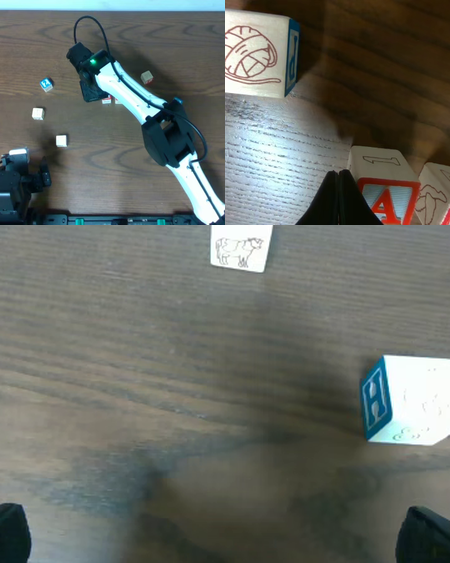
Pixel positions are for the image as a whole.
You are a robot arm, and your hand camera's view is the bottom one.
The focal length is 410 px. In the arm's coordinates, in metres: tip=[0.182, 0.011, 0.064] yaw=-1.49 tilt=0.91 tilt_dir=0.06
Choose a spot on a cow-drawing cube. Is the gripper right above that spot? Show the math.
Cow-drawing cube: at (244, 230)
Spot straight below the gripper: (202, 550)
Offset right in the image: about 0.019 m
Offset up in the image: about 0.146 m
Image right, in the arm's axes = (cos(yaw), sin(yaw)) = (cos(-1.49), sin(-1.49)) = (0.081, -0.997)
Image up, in the arm's axes = (-sin(yaw), cos(yaw)) = (0.997, 0.081)
Move = offset right * image right + offset up * image up = 0.019 * (0.081, -0.997) + 0.146 * (0.997, 0.081) = (0.147, -0.007) m
Target = tip + move = (0.182, 0.011) + (0.147, -0.007) = (0.329, 0.004) m
Length of the move = sqrt(0.147^2 + (-0.007)^2) = 0.147 m
Lined up (within 0.02 m)? 0.147 >= 0.02, so no
